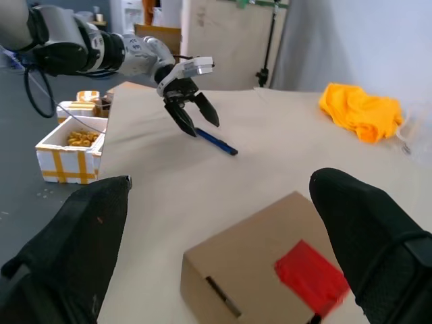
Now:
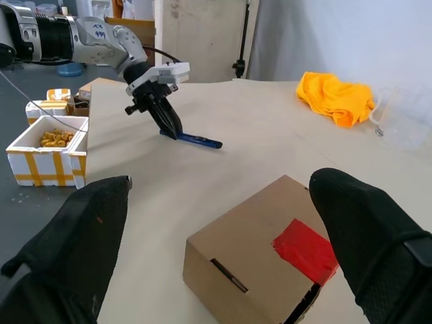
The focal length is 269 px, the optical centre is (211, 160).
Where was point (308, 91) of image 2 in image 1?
[331, 103]
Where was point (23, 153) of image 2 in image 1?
[50, 151]
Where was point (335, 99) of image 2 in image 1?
[360, 113]
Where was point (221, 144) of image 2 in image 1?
[236, 151]
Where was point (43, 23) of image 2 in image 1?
moved
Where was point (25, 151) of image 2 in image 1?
[52, 149]
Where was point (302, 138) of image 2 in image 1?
[321, 151]
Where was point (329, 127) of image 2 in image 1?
[352, 141]
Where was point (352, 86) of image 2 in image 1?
[379, 99]
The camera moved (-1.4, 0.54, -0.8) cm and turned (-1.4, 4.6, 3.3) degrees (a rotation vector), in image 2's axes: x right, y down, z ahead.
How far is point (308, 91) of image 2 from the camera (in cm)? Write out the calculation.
Match in image 1: (331, 103)
Lens distortion: small
Corrected for the turn = (331, 103) rotated by (1.4, -4.6, -3.3) degrees = (303, 92)
Disparity in x = 303 - 308 = -5 px, too small to triangulate
Depth ~ 73.0 cm
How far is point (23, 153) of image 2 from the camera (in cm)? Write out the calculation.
Match in image 1: (50, 151)
Lens distortion: small
Corrected for the turn = (50, 151) rotated by (1.4, -4.6, -3.3) degrees = (19, 154)
Disparity in x = 19 - 23 = -4 px, too small to triangulate
Depth ~ 131.6 cm
